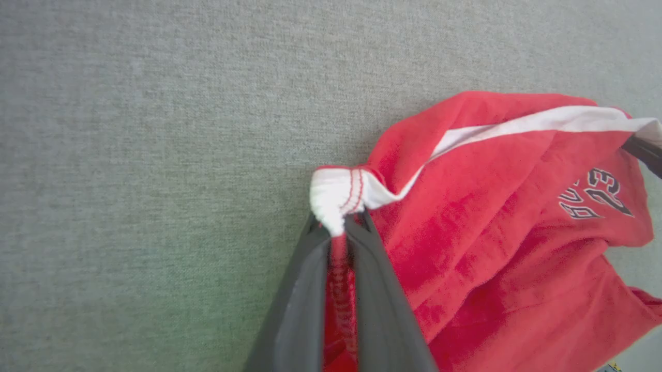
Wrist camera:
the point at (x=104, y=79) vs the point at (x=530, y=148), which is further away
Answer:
point at (x=530, y=148)
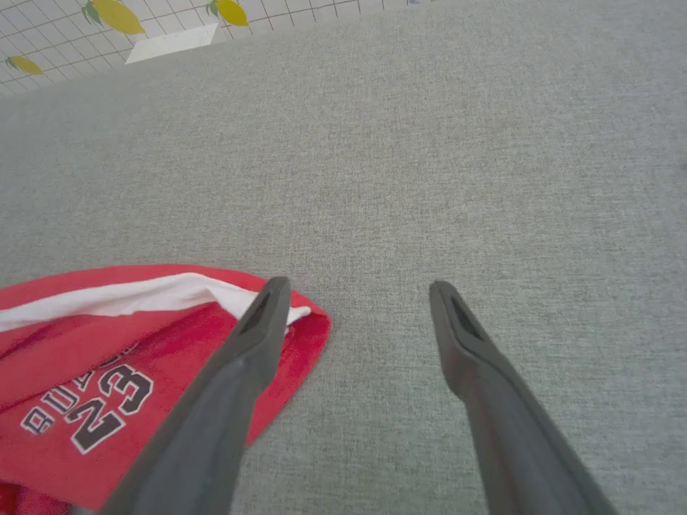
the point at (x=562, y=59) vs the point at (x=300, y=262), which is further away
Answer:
point at (x=562, y=59)
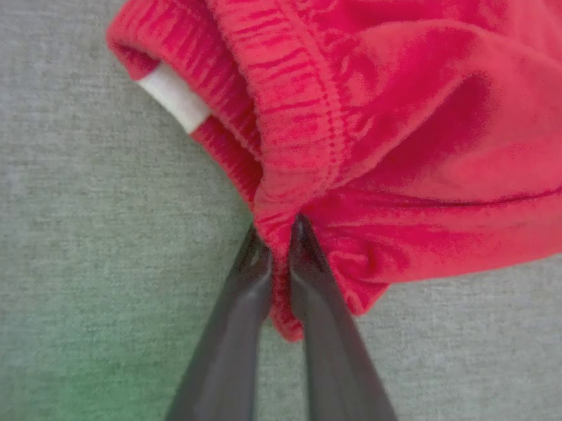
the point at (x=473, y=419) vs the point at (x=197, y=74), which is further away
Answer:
point at (x=473, y=419)
